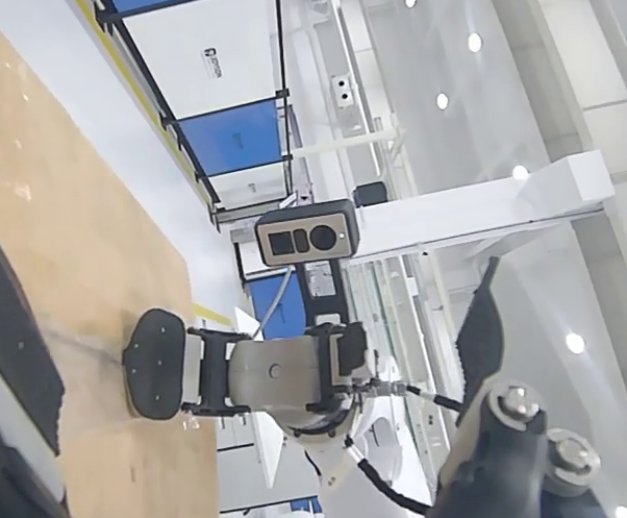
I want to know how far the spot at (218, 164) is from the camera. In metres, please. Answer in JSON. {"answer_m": 4.796}
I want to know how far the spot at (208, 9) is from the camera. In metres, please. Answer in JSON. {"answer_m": 2.907}
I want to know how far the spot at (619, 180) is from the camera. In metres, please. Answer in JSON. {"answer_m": 5.303}
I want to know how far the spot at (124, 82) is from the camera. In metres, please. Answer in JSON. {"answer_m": 2.967}
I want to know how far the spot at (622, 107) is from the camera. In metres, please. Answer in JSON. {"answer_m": 5.397}
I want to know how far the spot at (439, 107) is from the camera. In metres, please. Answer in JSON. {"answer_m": 7.579}
